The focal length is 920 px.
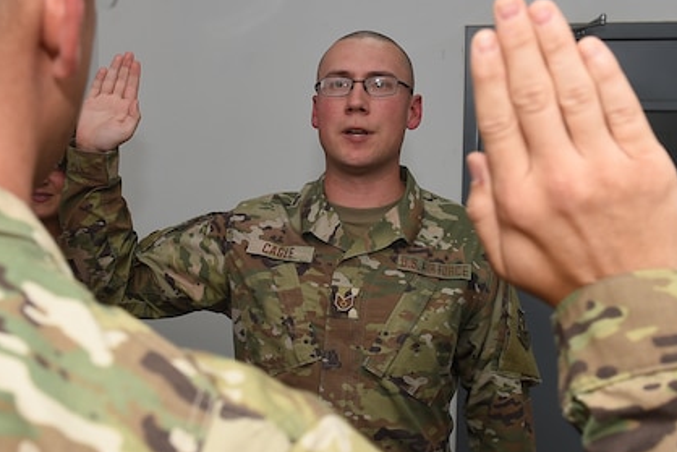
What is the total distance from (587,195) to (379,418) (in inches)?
60.9

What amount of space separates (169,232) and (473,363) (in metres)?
0.81

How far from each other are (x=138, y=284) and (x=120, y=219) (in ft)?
0.66

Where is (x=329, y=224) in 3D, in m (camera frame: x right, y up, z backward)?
(-0.02, 0.00, -2.27)

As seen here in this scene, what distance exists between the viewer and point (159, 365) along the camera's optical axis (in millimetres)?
533

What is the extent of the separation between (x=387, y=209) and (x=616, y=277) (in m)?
1.67

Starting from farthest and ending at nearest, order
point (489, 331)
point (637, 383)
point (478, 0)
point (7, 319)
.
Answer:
point (478, 0) → point (489, 331) → point (637, 383) → point (7, 319)

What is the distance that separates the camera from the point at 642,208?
638 millimetres

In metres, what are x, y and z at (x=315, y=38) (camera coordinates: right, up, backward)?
(-0.08, 0.64, -3.18)

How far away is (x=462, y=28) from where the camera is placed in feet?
10.4

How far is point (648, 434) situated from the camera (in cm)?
60

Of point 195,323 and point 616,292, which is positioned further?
point 195,323

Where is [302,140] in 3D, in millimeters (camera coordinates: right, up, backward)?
(-129, 295, -3205)

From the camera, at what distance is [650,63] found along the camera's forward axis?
3.17 m

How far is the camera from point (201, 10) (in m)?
3.22

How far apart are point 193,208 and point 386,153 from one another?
113 centimetres

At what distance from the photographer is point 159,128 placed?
3.23 m

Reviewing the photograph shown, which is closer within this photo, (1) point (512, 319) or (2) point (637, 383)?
(2) point (637, 383)

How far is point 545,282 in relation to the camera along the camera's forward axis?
67 cm

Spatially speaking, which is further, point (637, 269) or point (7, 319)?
point (637, 269)

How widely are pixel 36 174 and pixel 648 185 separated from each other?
415 mm

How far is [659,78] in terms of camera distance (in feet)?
10.4

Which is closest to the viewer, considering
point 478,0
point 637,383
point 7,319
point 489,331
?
point 7,319
